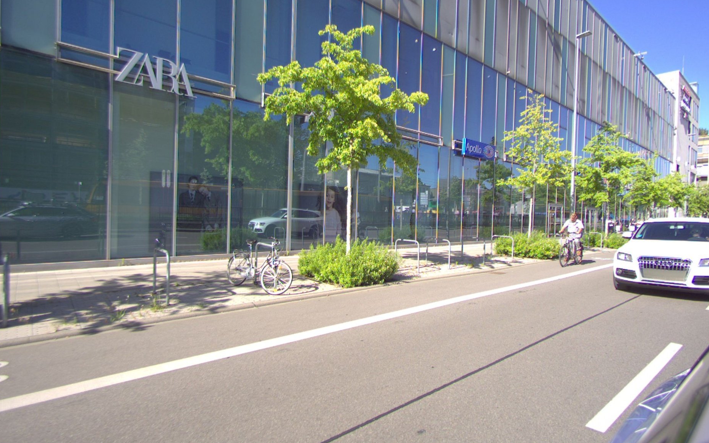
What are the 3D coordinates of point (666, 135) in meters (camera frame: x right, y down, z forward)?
(37.87, -10.07, 46.68)

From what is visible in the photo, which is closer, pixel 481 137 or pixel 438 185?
pixel 438 185

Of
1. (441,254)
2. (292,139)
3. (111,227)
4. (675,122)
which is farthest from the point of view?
(675,122)

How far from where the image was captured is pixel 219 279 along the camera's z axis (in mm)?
8138

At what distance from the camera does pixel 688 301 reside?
723cm

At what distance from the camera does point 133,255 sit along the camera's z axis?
9385 millimetres

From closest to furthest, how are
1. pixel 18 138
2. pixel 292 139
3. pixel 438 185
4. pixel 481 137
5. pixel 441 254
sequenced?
1. pixel 18 138
2. pixel 292 139
3. pixel 441 254
4. pixel 438 185
5. pixel 481 137

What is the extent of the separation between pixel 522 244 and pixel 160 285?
42.7 ft

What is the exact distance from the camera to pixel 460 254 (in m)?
14.6

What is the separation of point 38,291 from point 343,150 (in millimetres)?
6557

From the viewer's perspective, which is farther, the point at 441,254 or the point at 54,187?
the point at 441,254

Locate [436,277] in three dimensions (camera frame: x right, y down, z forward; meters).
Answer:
(2.13, 1.39, 9.89)

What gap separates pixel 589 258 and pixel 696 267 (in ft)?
26.9

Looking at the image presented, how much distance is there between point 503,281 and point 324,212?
633cm

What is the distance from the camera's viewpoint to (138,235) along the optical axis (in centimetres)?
1051

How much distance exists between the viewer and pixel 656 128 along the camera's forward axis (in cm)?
4340

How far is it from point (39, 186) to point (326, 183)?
8.79 m

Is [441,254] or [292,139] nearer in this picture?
[292,139]

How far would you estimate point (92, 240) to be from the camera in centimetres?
885

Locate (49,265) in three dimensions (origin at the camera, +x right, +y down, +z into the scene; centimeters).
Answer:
(-677, 95, 831)

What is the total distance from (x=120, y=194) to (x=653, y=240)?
1298 centimetres

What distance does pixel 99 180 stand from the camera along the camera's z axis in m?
8.86

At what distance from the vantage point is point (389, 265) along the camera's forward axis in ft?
29.0
